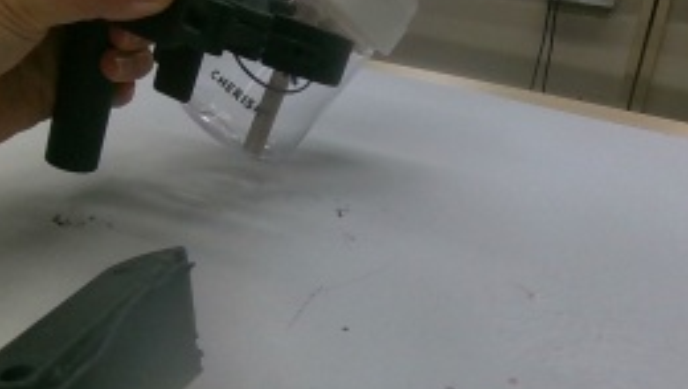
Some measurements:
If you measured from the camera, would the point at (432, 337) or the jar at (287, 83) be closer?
The point at (432, 337).
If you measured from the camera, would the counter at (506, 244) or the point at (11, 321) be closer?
The point at (11, 321).
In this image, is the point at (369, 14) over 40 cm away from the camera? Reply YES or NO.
NO.
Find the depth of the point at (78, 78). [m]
0.271 m.
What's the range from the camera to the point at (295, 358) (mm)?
199 mm.
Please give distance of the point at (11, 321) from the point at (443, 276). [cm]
16.4 cm.
